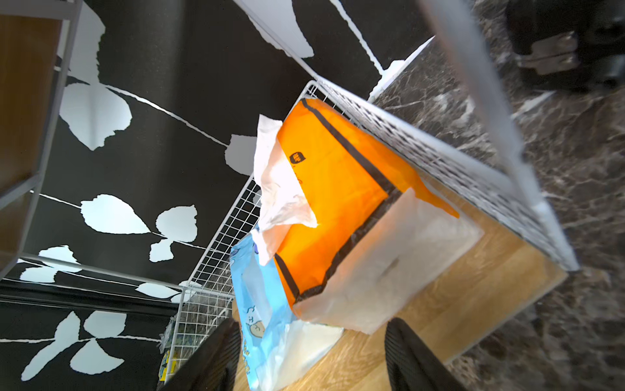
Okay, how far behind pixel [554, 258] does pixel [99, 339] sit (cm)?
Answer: Approx. 40.5 cm.
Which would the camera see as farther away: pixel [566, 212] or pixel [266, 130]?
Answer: Pixel [266, 130].
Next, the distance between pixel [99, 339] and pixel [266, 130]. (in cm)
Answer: Approx. 65.7 cm.
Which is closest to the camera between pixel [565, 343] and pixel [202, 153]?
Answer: Pixel [565, 343].
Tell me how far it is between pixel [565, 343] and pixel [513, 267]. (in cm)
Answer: Approx. 3.2 cm.
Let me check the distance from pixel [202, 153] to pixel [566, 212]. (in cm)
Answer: Approx. 35.3 cm.
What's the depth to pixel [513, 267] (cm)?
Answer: Approx. 10.6 cm.
